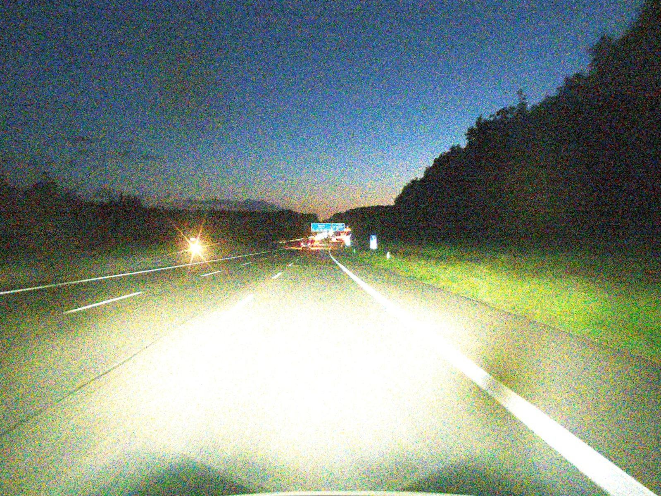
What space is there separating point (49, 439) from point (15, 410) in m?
1.13

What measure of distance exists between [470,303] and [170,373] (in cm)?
1272

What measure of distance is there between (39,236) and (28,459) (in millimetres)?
81346

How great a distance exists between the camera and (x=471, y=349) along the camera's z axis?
10427 millimetres

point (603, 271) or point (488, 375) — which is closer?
point (488, 375)

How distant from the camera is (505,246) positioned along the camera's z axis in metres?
34.7

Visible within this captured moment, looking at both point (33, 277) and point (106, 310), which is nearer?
point (106, 310)

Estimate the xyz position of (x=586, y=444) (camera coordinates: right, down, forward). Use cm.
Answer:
(205, 150, 539)

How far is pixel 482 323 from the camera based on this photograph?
46.5 ft

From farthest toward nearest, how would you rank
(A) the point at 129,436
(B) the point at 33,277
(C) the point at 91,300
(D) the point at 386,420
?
(B) the point at 33,277 > (C) the point at 91,300 > (D) the point at 386,420 > (A) the point at 129,436

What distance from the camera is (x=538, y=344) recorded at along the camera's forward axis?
36.6 ft

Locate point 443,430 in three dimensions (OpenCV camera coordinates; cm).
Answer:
(97, 149, 574)

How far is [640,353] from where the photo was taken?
398 inches

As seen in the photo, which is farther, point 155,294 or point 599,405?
point 155,294

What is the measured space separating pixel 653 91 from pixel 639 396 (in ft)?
86.4

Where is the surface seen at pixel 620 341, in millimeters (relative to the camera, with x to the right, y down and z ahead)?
(4813, 1480, 11139)

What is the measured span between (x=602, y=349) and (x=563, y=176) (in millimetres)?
31973

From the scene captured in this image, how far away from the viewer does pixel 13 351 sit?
943cm

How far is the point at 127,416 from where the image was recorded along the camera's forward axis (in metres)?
6.02

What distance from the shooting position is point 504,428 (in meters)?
5.86

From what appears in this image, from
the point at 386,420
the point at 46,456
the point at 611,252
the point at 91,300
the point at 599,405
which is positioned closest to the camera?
the point at 46,456

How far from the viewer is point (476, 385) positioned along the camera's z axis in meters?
7.65

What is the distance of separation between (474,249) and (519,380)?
110 feet
